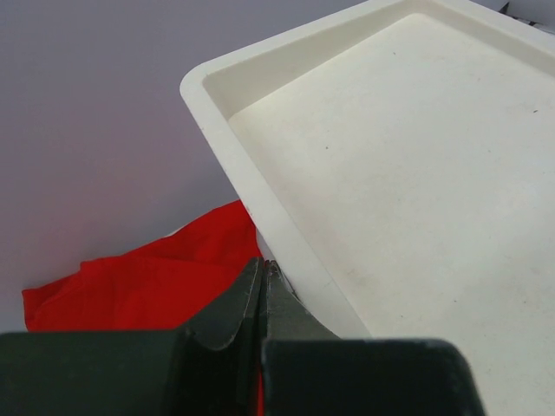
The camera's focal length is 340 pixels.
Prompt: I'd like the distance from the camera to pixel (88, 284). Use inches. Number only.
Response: 12.8

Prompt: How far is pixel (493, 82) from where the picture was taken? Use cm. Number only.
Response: 19.2

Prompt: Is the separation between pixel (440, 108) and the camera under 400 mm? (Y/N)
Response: Y.

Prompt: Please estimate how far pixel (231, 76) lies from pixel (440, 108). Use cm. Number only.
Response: 12.5

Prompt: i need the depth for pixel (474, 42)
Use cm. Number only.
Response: 21.1

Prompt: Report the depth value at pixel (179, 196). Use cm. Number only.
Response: 37.1

